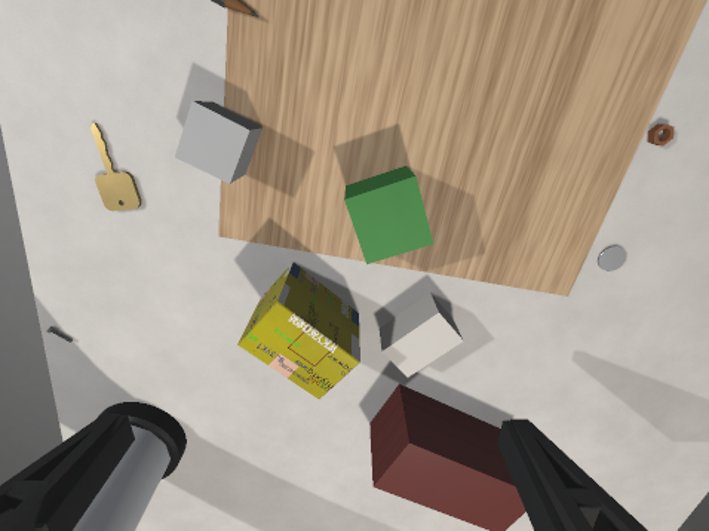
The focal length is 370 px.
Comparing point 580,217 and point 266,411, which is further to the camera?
point 266,411

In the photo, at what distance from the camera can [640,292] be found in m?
0.307

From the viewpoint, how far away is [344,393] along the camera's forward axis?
1.142ft

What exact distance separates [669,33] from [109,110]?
0.372 m

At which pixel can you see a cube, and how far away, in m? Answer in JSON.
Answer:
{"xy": [387, 214], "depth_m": 0.233}

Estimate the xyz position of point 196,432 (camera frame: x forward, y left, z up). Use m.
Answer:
(0.367, 0.159, -0.168)

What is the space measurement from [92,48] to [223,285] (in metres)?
0.181

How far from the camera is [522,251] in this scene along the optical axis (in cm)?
29.2

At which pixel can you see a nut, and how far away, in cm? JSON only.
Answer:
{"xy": [665, 135], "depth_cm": 25.7}

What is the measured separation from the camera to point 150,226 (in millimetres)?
283

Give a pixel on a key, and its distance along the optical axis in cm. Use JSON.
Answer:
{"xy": [113, 180], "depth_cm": 26.6}

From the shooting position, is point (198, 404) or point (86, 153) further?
point (198, 404)

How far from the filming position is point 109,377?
13.38 inches

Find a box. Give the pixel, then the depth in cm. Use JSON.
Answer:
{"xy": [304, 332], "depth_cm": 24.1}

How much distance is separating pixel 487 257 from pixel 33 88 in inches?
13.55

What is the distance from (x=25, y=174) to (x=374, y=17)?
0.271 m

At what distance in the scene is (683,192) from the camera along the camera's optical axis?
275 mm

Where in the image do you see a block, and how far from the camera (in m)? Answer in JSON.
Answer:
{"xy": [217, 141], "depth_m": 0.225}

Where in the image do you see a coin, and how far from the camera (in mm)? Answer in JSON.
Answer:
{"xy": [611, 258], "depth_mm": 293}

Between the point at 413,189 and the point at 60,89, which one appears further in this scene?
the point at 60,89

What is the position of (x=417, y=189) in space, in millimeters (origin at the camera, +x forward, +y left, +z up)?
(226, -39, 47)

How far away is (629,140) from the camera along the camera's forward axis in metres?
0.260

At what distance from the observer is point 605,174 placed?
0.882 ft
